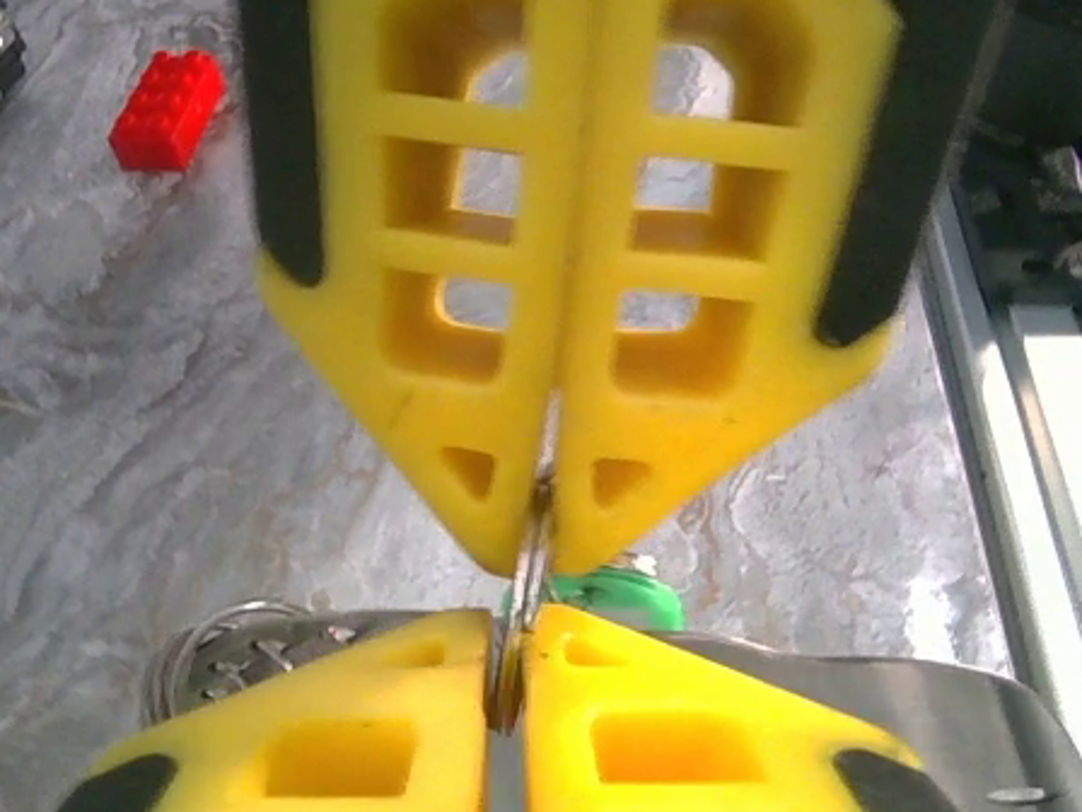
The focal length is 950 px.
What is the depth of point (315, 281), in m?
0.076
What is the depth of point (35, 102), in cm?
48.1
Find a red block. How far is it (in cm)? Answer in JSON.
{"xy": [153, 138], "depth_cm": 42.4}
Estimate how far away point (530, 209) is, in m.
0.071
